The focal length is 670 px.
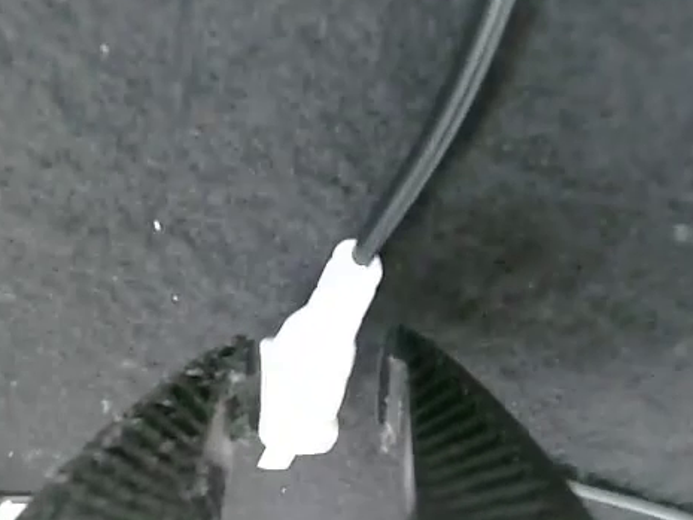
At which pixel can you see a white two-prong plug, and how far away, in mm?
(315, 358), 119 mm

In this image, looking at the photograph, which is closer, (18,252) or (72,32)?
(72,32)

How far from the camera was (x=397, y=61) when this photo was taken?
0.09m

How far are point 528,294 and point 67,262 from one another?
3.28 inches

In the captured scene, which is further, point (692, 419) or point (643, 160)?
point (692, 419)

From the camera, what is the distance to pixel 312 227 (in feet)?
0.36

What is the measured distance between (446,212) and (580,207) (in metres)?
0.02

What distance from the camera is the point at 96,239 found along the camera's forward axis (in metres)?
0.12

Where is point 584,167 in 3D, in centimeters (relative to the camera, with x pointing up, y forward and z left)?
(1.3, 9.5, -3.3)

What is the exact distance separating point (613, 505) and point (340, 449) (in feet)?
0.20

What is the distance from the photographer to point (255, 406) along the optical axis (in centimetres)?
12.4

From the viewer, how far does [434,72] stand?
0.290 feet

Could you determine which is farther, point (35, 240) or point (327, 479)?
point (327, 479)

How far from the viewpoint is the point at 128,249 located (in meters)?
0.12

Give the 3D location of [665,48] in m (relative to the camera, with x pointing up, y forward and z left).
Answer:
(0.025, 0.083, -0.037)

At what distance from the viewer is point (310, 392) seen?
121mm

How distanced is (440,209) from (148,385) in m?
0.08

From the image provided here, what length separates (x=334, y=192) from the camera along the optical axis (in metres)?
0.10
